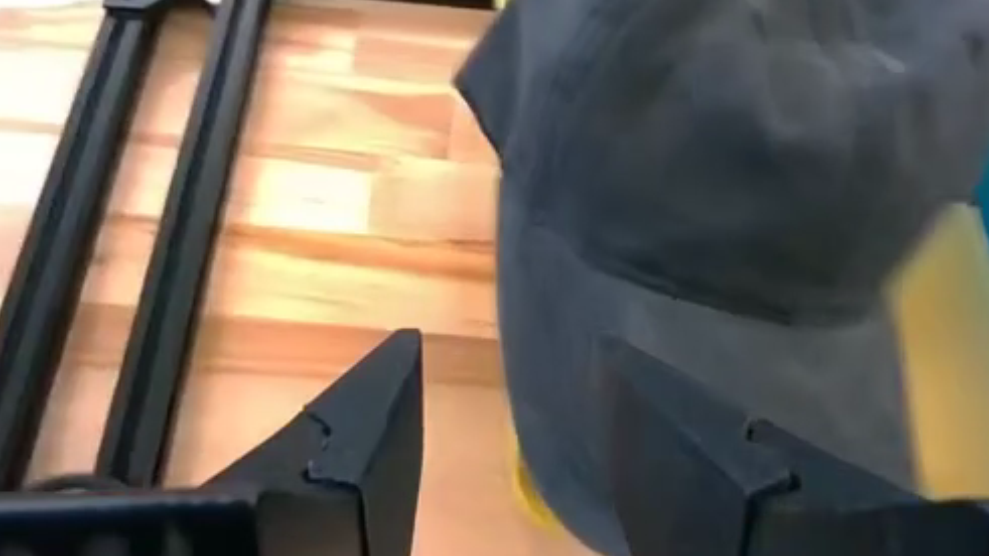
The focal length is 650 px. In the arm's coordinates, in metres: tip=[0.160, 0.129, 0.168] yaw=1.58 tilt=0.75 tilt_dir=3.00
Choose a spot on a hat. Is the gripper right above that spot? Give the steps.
Hat: at (740, 77)
Where the gripper would land: (426, 452)
Error right in the image ≈ 0.062 m
Error up in the image ≈ 0.075 m
Image right, in the arm's axes = (cos(yaw), sin(yaw)) = (cos(1.58), sin(1.58)) = (-0.009, 1.000)
Image up, in the arm's axes = (-sin(yaw), cos(yaw)) = (-1.000, -0.009)
Move = error right × image right + error up × image up = 0.062 × (-0.009, 1.000) + 0.075 × (-1.000, -0.009) = (-0.076, 0.061) m
New position = tip + move = (0.160, 0.129) + (-0.076, 0.061) = (0.084, 0.190) m
Length of the move = √((-0.076)² + 0.061²) = 0.097 m
Lined up (within 0.02 m)? 0.097 ≥ 0.02, so no
